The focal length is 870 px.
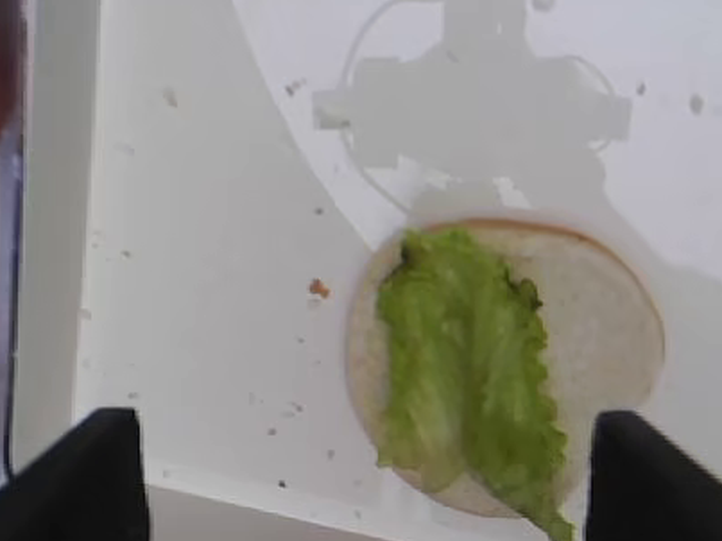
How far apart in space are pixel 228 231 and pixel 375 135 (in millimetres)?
53

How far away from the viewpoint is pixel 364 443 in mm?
278

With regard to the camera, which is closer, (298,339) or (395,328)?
(395,328)

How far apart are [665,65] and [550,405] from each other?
3.79 inches

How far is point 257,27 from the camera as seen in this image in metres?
0.236

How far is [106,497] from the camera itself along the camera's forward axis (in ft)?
0.332

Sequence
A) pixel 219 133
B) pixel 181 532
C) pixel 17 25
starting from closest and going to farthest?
pixel 17 25 → pixel 219 133 → pixel 181 532

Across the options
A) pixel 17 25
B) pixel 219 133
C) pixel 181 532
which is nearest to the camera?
pixel 17 25

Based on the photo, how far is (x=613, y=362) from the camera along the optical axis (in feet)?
0.801

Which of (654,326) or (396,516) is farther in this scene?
(396,516)

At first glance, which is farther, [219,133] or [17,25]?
[219,133]

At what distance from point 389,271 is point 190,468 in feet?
0.328

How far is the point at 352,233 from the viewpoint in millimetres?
253

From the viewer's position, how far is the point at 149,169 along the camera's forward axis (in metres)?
0.255

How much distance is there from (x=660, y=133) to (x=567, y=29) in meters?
0.038

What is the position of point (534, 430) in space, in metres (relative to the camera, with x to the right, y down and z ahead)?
(0.046, 0.043, 0.235)

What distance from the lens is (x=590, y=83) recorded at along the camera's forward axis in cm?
23.0

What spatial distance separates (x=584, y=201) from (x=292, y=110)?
0.085 meters

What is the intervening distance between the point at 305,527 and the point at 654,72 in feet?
0.580

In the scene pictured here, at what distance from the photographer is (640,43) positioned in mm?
225

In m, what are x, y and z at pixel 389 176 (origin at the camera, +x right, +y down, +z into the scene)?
(0.008, -0.027, 0.246)

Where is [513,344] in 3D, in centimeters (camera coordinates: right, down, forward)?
(3.9, 1.9, 22.5)

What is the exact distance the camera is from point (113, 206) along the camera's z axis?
260 mm
